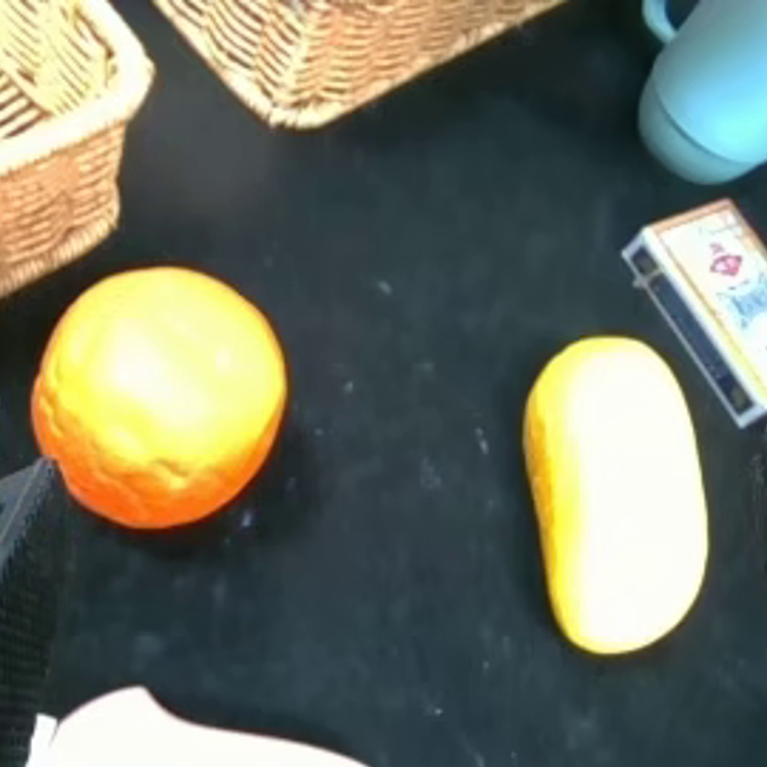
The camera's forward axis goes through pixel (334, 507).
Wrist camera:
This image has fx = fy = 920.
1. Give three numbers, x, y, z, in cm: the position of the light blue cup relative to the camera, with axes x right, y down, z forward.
(18.3, -19.2, 39.2)
